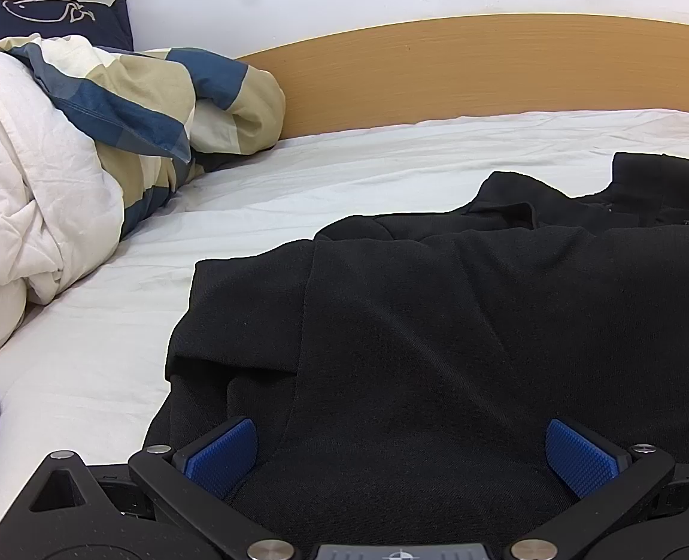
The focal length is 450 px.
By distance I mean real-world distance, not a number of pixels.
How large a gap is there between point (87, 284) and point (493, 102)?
2.636 feet

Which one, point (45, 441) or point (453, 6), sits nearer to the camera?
point (45, 441)

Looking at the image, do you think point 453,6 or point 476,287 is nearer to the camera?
point 476,287

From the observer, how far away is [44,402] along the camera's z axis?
268 mm

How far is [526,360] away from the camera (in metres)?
0.157

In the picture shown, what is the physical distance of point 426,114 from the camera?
0.897 m

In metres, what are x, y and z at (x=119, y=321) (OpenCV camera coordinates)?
(-0.197, 0.032, 0.355)

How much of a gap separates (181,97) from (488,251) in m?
0.505

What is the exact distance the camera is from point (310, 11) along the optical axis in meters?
0.867

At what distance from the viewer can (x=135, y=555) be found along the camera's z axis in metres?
0.055

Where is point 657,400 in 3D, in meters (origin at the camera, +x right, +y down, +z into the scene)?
(0.113, 0.043, 0.130)

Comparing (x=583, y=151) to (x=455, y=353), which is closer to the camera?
(x=455, y=353)

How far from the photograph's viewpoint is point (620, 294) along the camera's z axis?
0.159m

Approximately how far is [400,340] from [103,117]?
530 mm

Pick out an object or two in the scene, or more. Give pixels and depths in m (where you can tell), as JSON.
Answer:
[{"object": "black garment", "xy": [514, 332], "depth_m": 0.165}, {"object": "white bed sheet", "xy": [394, 170]}, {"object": "crumpled duvet", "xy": [35, 153], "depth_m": 0.406}]

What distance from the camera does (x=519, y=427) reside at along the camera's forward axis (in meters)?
0.140

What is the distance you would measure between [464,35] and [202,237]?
67.6 cm

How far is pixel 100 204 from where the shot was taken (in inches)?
19.23
